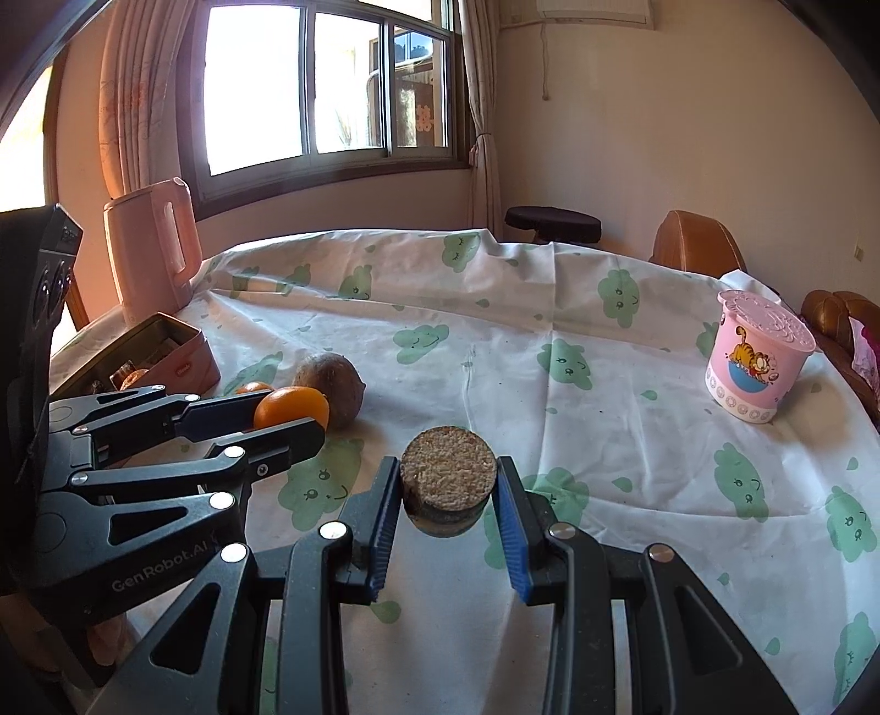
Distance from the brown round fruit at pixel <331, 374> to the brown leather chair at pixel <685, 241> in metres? It's about 1.245 m.
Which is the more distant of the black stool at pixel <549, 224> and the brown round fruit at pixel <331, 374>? It's the black stool.
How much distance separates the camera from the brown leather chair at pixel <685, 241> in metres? Around 0.886 m.
